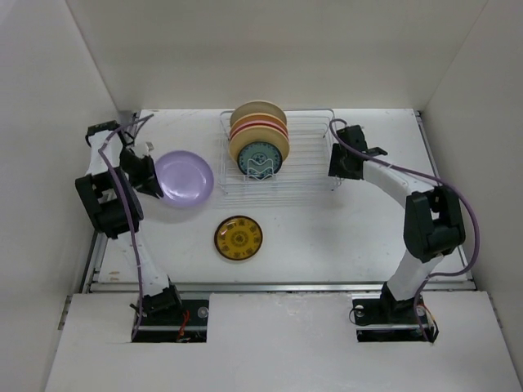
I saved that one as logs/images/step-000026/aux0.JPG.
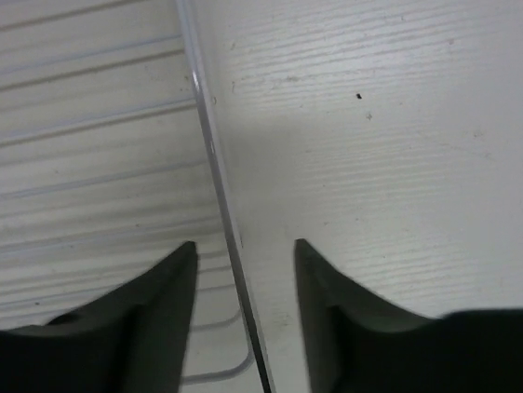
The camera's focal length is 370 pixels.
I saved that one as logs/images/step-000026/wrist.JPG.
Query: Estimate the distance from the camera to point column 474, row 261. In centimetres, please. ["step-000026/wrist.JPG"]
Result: 21.8 centimetres
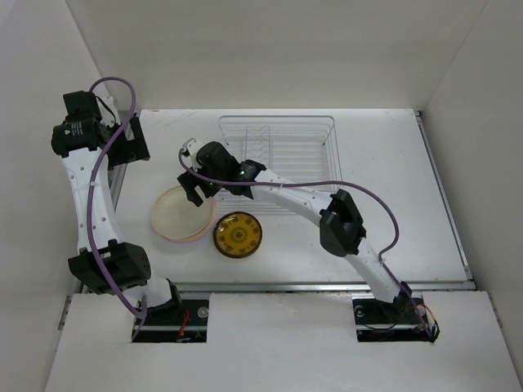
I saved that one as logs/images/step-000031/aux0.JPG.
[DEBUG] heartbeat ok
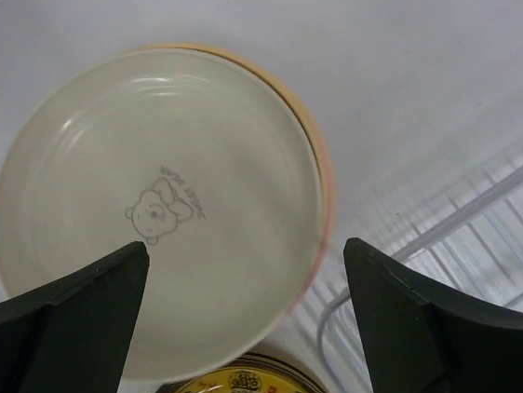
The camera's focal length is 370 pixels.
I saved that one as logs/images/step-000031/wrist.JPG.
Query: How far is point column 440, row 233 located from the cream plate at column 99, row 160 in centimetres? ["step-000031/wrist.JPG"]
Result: 24.1 centimetres
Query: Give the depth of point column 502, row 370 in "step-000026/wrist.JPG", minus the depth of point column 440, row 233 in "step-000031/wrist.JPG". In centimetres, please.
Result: -21.4 centimetres
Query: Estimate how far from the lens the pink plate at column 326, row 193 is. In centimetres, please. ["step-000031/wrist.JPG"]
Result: 22.8 centimetres
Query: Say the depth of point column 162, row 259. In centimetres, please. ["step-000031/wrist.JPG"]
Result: 24.7 centimetres
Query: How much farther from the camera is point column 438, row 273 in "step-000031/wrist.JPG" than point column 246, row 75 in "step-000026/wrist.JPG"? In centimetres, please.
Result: 4.5 centimetres
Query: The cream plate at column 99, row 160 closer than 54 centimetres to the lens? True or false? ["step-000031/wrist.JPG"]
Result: true
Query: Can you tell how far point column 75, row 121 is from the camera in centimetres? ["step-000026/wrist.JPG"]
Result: 20.5 centimetres
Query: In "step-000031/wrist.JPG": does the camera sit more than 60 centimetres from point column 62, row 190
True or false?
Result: false
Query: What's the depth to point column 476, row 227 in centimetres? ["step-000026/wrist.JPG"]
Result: 21.3 centimetres
